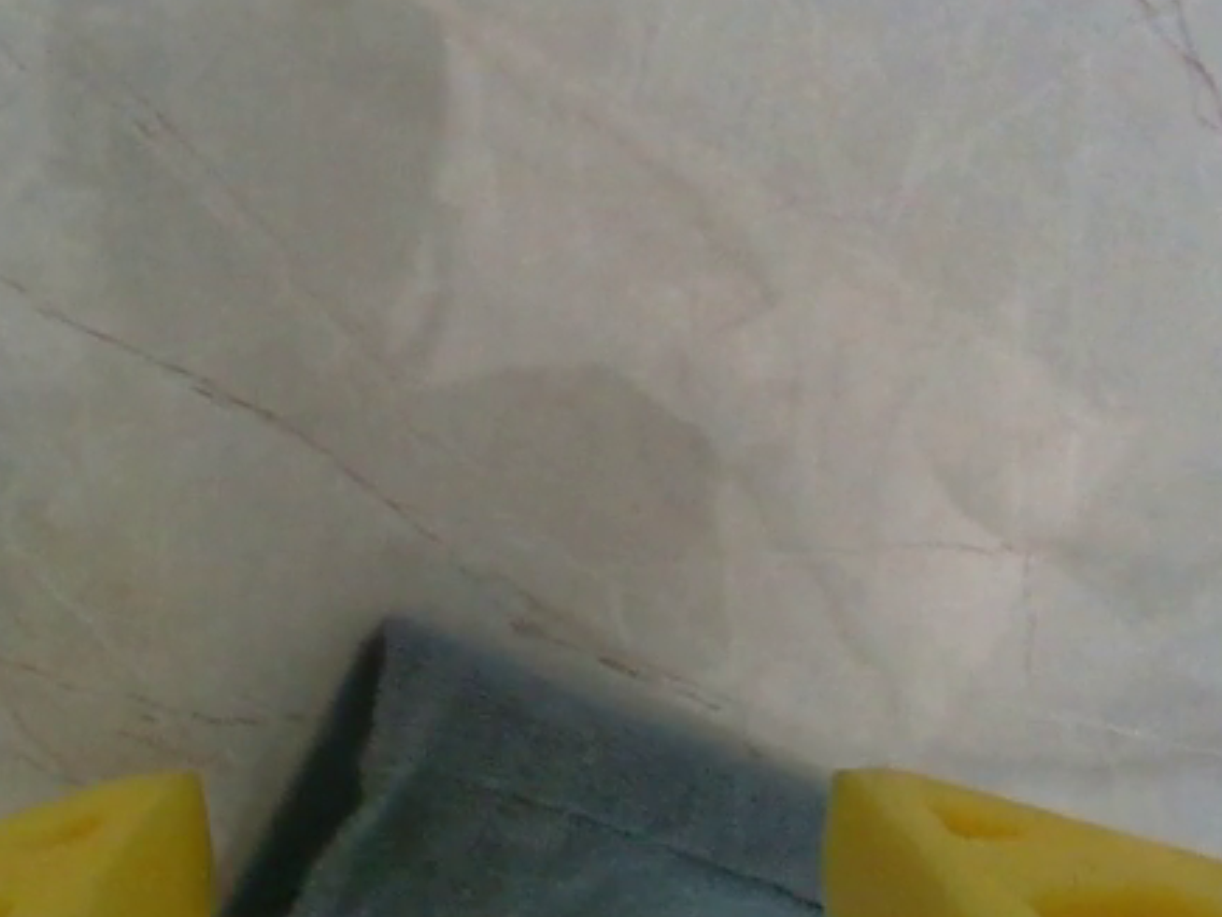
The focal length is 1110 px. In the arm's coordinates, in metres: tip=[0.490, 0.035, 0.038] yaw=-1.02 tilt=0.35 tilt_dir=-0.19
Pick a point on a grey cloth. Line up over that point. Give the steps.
Grey cloth: pixel (514, 879)
Going straight down, the gripper lands at: (486, 760)
Gap right in the picture ≈ 0.002 m
Gap up in the picture ≈ -0.013 m
Picture right, in the arm's axes = (cos(yaw), sin(yaw)) = (cos(-1.02), sin(-1.02)) = (0.523, -0.852)
Picture up, in the arm's axes = (-sin(yaw), cos(yaw)) = (0.852, 0.523)
Move = gap right × picture right + gap up × picture up = 0.002 × (0.523, -0.852) + (-0.013) × (0.852, 0.523) = (-0.010, -0.009) m
Target = tip + move = (0.490, 0.035) + (-0.010, -0.009) = (0.480, 0.026) m
Length of the move = √((-0.010)² + (-0.009)²) = 0.013 m
Lined up before the move (within 0.02 m)? 0.013 < 0.02, so yes
